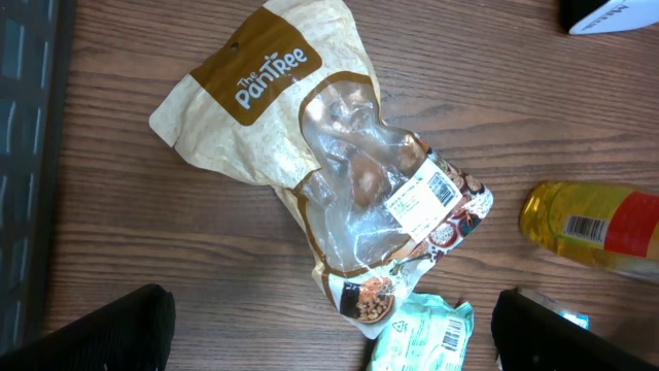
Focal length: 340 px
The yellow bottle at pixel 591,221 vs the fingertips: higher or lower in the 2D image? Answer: In the 2D image, the yellow bottle at pixel 591,221 appears higher than the fingertips.
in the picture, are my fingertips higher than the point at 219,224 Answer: No.
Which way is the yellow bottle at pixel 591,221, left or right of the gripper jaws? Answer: For the yellow bottle at pixel 591,221, it's right.
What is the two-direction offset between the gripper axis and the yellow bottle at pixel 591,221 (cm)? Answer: The gripper should go 18.0 cm right and 5.0 cm down.
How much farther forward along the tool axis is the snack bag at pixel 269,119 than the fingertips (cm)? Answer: Looks like 12.6 cm.
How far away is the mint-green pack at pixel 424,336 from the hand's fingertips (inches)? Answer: The gap is 7.8 in.
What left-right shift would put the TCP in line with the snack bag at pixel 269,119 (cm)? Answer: About 3.6 cm left.
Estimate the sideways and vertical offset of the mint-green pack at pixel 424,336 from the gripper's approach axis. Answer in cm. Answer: Shift 7.3 cm right and 14.7 cm down.
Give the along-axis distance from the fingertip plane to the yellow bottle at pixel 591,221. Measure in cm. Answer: 12.4 cm from the fingertips.
